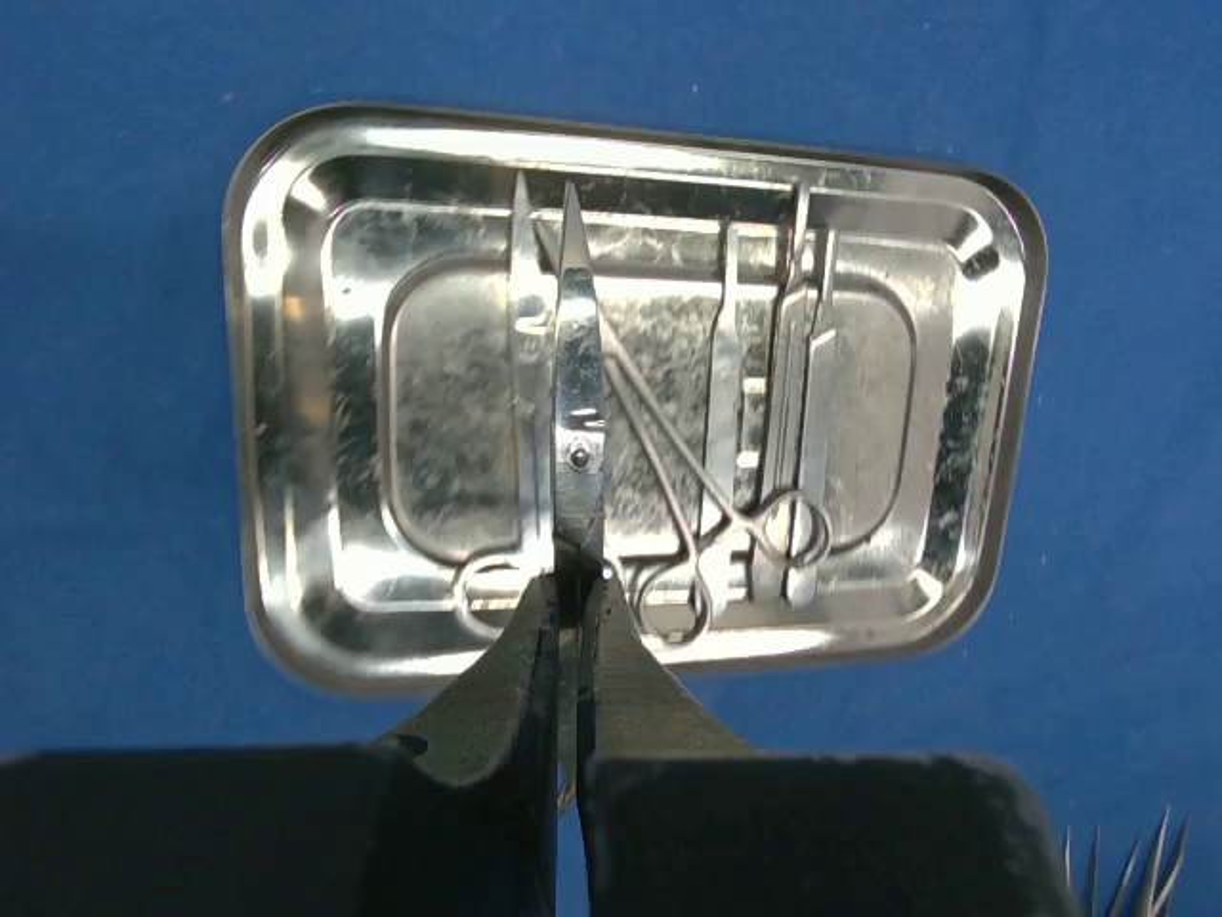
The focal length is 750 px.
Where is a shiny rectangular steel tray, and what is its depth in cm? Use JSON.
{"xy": [881, 319], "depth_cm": 24.4}
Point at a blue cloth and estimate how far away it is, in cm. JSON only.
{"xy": [1083, 679], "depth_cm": 29.9}
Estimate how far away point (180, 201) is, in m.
0.190
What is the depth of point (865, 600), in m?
0.266
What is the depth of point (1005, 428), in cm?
26.1
